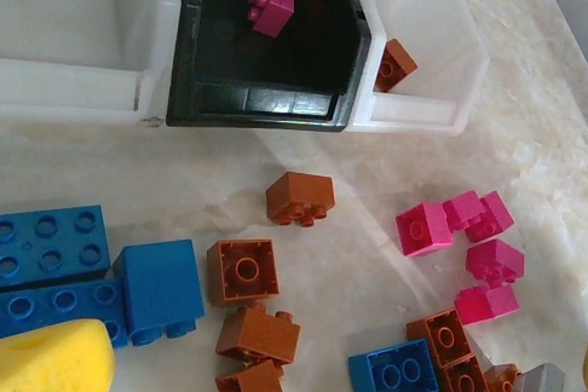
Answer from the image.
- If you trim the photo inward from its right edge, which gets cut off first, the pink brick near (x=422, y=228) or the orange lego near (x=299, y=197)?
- the pink brick
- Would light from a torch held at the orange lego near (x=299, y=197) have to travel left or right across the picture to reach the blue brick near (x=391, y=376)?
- right
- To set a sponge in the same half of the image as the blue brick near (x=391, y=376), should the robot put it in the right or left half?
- right
